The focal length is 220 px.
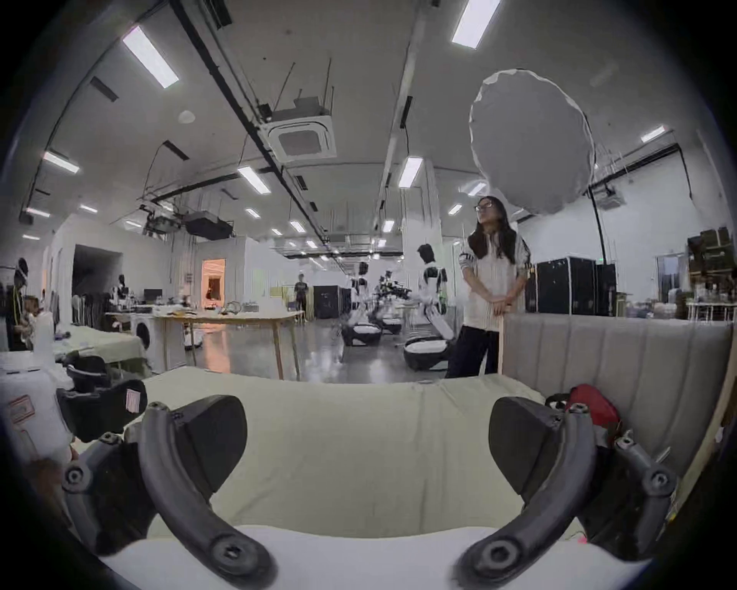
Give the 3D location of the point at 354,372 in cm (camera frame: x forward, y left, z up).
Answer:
(257.0, 17.1, -95.2)

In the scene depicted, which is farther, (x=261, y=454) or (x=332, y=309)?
(x=332, y=309)

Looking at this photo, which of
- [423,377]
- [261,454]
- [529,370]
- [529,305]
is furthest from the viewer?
[529,305]

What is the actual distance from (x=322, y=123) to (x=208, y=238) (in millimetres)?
6270

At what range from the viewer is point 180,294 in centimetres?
554.8

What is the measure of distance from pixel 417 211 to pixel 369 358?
183.97 inches

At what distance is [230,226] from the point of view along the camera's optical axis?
6307mm

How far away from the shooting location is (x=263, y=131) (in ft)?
7.547

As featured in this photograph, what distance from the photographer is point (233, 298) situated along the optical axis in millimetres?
6232

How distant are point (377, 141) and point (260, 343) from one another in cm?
587.2

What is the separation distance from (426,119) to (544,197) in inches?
191.54

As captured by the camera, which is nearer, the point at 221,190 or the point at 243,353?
the point at 243,353

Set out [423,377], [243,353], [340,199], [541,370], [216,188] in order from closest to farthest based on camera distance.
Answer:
[541,370] < [423,377] < [243,353] < [216,188] < [340,199]

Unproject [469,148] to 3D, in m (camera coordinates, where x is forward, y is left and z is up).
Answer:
(4.893, -2.880, 4.188)

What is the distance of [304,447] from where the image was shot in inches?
20.64

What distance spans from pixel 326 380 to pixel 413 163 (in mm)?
3949

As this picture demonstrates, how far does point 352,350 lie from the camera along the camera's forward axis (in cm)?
370.6

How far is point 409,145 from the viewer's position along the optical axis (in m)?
5.108

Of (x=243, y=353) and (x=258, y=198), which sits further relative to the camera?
(x=258, y=198)

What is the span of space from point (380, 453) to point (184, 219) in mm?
7722

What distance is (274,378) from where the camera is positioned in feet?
7.483

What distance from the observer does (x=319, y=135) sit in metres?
2.593

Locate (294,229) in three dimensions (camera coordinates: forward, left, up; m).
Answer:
(7.991, 2.896, 2.572)
